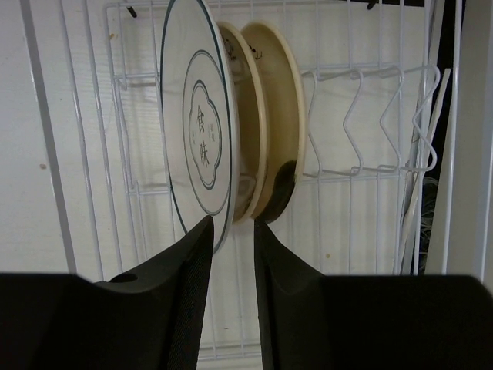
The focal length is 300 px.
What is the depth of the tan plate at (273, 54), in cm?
18.6
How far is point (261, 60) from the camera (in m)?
0.188
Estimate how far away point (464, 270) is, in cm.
31.7
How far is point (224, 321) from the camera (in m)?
0.351
